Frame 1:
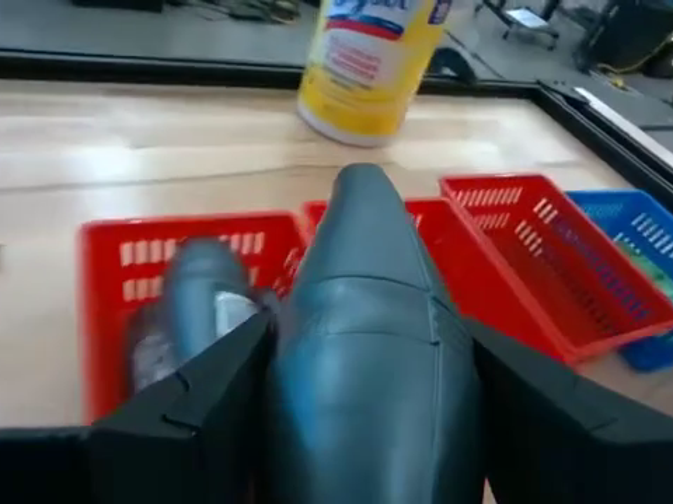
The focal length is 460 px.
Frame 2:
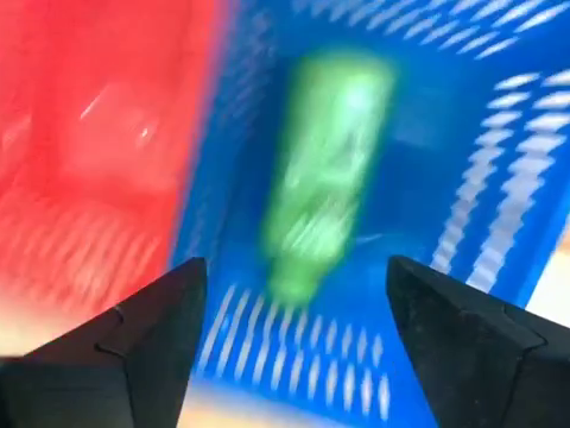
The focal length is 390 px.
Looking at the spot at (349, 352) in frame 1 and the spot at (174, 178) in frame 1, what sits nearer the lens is the spot at (349, 352) in frame 1.
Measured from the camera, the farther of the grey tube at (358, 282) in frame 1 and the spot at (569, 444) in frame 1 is the grey tube at (358, 282) in frame 1.
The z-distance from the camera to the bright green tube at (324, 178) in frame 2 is 5.7 inches.
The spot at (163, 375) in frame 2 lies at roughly 2.8 inches from the camera.
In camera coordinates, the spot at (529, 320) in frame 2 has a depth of 2.7 inches.
